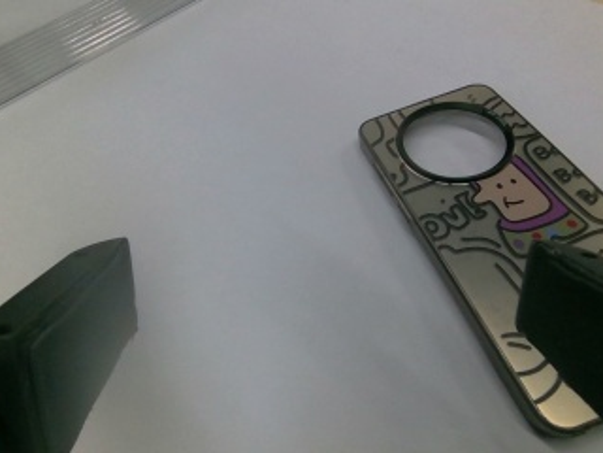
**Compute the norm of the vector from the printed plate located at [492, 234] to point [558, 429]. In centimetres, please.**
It's about 7.5 cm.

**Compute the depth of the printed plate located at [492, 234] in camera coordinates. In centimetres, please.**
I'd say 17.6 cm.

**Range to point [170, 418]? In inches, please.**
Point [170, 418] sits about 6.4 in away.

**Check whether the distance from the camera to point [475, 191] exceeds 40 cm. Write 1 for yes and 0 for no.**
0

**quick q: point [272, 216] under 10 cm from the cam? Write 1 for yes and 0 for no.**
0

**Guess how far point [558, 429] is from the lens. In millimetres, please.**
136 mm from the camera.

